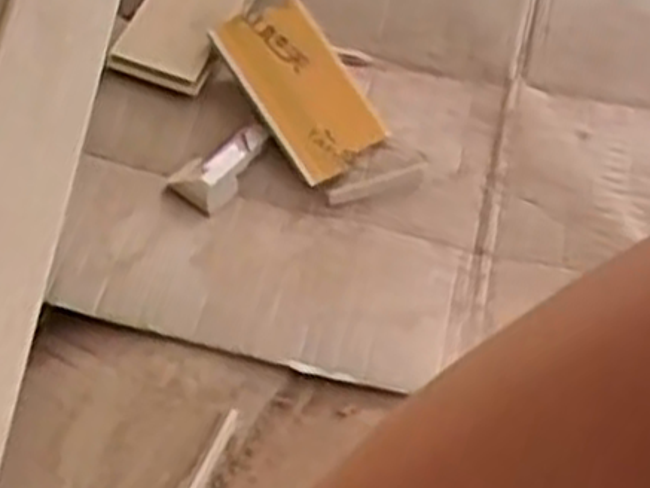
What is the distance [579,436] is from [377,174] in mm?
407

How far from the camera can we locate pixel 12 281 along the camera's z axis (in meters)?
0.569

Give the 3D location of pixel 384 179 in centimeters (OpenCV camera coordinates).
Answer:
(3.5, -3.8, 64.5)

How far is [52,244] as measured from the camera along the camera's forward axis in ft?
1.938

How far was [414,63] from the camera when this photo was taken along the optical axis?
2.347 ft

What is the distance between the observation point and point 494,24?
0.725m

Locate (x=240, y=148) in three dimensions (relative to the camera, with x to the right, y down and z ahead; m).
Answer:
(-0.049, -0.056, 0.639)

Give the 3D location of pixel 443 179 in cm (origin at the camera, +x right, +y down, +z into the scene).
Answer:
(7.1, -3.9, 65.5)

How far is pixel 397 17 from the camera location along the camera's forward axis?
72.7 cm

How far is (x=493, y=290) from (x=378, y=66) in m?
0.182

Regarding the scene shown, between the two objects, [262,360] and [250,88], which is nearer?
[262,360]

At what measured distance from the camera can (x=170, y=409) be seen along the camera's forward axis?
22.36 inches

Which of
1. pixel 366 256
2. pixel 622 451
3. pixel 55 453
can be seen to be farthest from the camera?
pixel 366 256

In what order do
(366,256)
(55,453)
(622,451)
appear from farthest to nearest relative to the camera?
(366,256) > (55,453) > (622,451)

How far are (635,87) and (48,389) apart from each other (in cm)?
40.7

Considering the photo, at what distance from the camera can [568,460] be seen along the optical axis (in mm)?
254

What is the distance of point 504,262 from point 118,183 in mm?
227

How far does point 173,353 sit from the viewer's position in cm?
58.0

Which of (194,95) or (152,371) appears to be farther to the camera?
(194,95)

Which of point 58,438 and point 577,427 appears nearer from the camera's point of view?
point 577,427

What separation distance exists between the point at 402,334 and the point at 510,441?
1.101ft

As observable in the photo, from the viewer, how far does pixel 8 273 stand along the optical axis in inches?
22.49

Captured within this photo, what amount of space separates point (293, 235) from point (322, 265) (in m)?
0.025
